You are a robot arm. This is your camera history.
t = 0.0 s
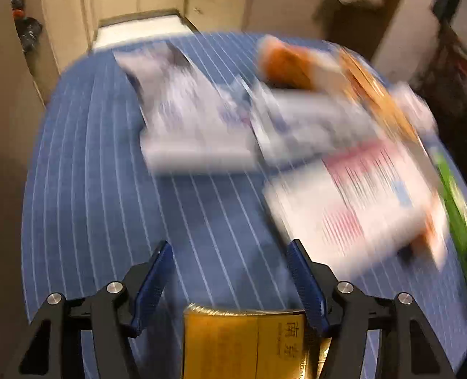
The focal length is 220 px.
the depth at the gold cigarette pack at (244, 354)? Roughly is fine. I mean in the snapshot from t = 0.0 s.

Roughly 82 millimeters.

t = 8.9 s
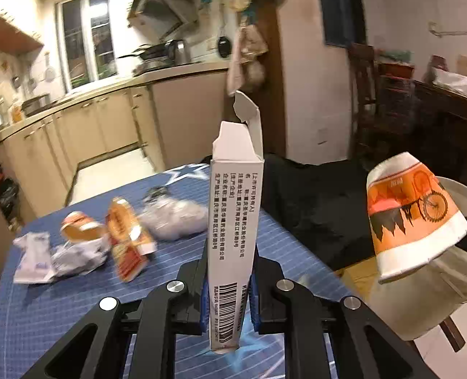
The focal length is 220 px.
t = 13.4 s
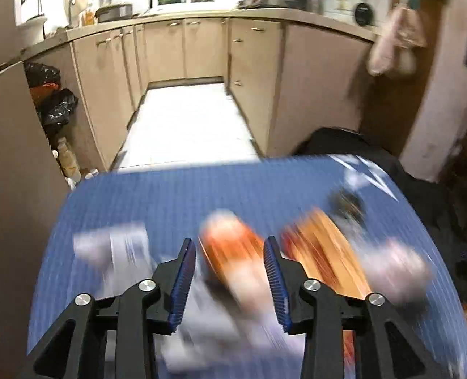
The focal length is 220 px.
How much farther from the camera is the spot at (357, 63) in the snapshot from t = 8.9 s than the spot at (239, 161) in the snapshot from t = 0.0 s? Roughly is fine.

991 millimeters.

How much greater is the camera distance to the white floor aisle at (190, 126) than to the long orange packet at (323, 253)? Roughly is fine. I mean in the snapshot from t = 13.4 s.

Roughly 1278 millimeters.

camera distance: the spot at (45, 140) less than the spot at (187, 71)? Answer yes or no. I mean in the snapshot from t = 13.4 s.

Yes.

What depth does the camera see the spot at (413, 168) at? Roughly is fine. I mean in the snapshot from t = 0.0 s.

Roughly 123 millimeters.

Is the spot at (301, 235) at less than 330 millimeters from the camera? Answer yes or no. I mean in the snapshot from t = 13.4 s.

Yes.

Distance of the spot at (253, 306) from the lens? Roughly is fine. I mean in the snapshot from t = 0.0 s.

Roughly 117 millimeters.

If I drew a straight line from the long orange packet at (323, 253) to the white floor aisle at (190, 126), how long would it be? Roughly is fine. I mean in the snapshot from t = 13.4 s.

Roughly 1428 millimeters.

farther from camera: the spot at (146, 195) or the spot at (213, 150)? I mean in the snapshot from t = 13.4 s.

The spot at (213, 150).

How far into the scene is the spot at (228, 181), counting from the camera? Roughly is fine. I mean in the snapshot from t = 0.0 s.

Roughly 156 millimeters.

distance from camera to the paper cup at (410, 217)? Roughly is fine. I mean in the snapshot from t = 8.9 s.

Roughly 120 millimeters.

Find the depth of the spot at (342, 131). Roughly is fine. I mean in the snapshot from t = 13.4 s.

Roughly 882 millimeters.

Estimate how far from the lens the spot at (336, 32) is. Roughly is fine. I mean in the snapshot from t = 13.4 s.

Roughly 656 millimeters.

